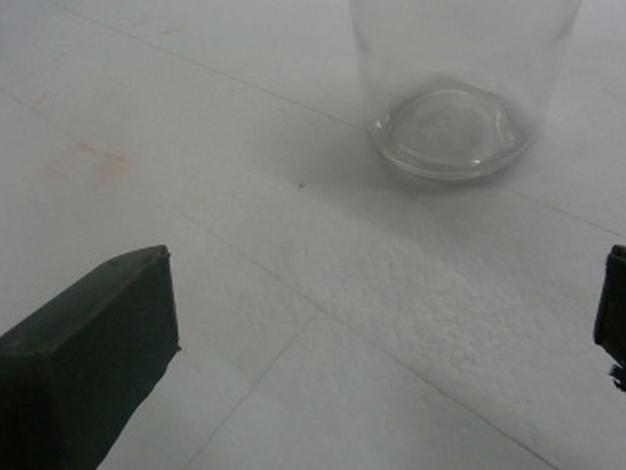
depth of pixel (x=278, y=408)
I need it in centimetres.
approximately 15.0 centimetres
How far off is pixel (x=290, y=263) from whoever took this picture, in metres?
approximately 0.185 metres
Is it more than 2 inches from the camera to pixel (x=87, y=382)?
yep
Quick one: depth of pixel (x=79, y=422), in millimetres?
approximately 63 millimetres
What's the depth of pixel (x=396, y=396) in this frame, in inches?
approximately 5.7 inches
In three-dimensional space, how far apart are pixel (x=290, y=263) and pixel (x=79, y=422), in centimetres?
approximately 12.5 centimetres
